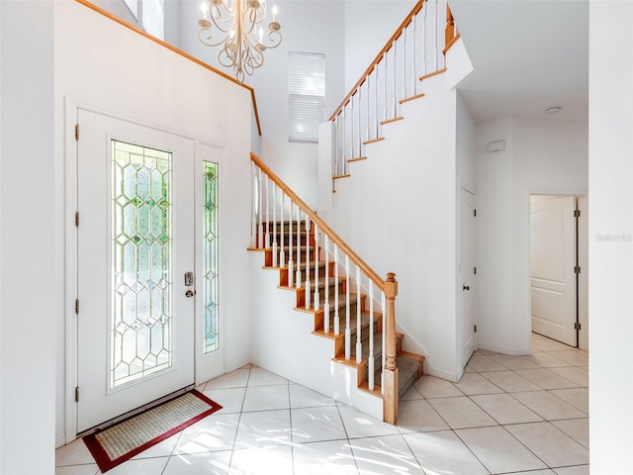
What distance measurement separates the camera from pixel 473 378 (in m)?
2.88

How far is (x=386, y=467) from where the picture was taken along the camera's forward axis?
1.75m

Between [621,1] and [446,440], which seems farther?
[446,440]

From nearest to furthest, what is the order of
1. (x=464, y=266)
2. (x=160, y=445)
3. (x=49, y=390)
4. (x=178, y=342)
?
(x=49, y=390) → (x=160, y=445) → (x=178, y=342) → (x=464, y=266)

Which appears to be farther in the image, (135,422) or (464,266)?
(464,266)

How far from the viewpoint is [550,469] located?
68.7 inches

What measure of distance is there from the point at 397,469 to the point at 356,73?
17.5ft

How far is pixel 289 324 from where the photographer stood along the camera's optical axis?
2.78 metres

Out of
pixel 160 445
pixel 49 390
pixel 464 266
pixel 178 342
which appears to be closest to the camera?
pixel 49 390

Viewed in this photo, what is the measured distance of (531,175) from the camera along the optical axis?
3.48m

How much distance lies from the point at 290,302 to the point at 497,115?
10.8 feet

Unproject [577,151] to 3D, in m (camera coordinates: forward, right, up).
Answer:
(3.57, 3.32, 1.09)

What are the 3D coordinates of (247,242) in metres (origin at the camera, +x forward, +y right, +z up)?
(3.10, -0.76, -0.06)

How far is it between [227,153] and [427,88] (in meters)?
2.22

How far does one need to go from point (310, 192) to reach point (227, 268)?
2367mm

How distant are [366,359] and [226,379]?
142 cm

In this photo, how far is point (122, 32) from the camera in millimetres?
2148

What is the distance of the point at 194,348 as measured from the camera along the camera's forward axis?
2641 mm

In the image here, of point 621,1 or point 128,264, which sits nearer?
point 621,1

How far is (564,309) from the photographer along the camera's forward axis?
3.81 m

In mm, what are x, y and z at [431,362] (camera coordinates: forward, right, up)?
(2951, 1214, -1318)

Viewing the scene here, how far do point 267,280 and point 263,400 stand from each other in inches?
43.1

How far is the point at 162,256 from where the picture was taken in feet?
7.95
